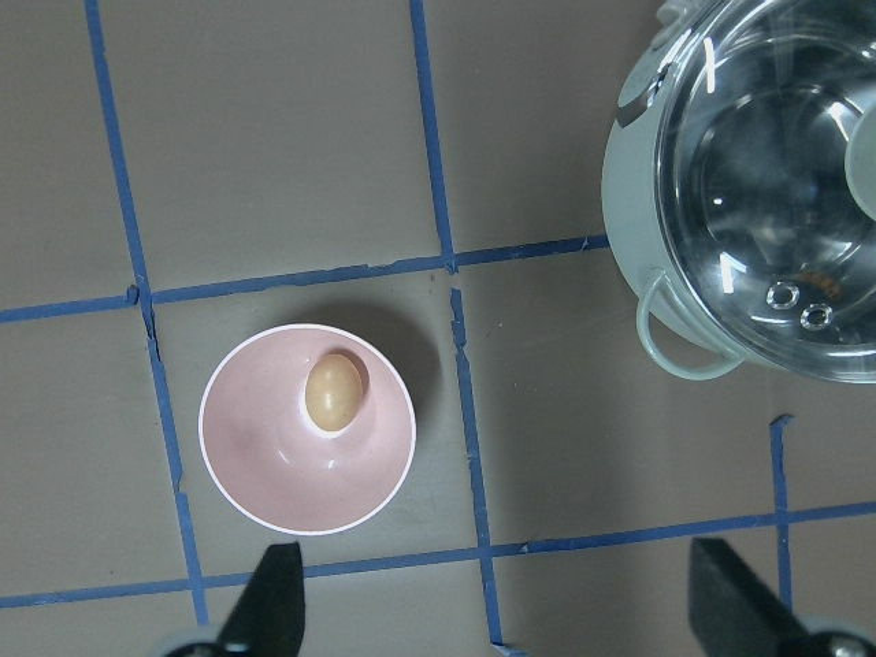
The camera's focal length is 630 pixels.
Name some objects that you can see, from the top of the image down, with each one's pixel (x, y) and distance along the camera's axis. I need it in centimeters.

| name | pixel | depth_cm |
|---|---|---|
| brown egg | [334, 385] | 45.9 |
| pink bowl | [260, 446] | 48.3 |

